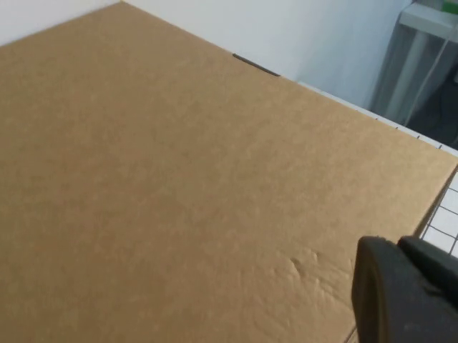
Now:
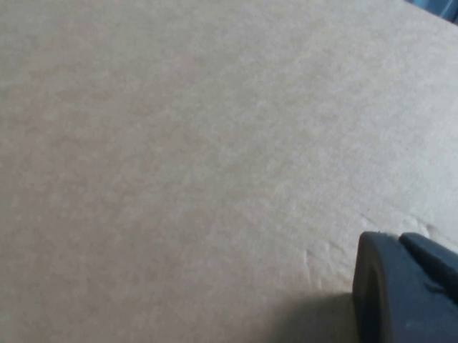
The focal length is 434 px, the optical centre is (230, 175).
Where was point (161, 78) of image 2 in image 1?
[160, 168]
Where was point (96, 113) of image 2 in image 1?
[121, 193]
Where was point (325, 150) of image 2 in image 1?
[258, 208]
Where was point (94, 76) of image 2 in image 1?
[120, 170]
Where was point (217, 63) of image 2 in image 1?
[195, 155]
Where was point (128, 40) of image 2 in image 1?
[140, 143]
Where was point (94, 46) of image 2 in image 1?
[119, 150]
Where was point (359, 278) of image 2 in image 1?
on the gripper
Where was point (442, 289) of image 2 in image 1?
on the gripper
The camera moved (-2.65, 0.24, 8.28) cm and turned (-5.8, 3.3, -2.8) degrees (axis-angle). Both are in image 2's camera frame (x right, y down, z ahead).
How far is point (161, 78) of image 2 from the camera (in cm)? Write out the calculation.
In image 1: (160, 168)
Lens distortion: small
With the camera's turn undone = (160, 168) rotated by (5.8, -3.3, 2.8) degrees = (135, 119)
Parallax in y = 119 − 78 = 41 px
Pixels from centre = 119 − 175 = -56 px
Depth = (focal length × move down − pixels from centre × move ahead) ÷ parallax = (434 × 0.24 − (-56) × 8.28) ÷ 41 = (104.16 − (-463.68)) ÷ 41 = 567.84 ÷ 41 = 13.8 cm
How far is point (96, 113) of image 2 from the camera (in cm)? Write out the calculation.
In image 1: (121, 193)
Lens distortion: small
With the camera's turn undone = (121, 193) rotated by (5.8, -3.3, 2.8) degrees = (94, 143)
Parallax in y = 143 − 113 = 30 px
Pixels from centre = 143 − 175 = -32 px
Depth = (focal length × move down − pixels from centre × move ahead) ÷ parallax = (434 × 0.24 − (-32) × 8.28) ÷ 30 = (104.16 − (-264.96)) ÷ 30 = 369.12 ÷ 30 = 12.3 cm
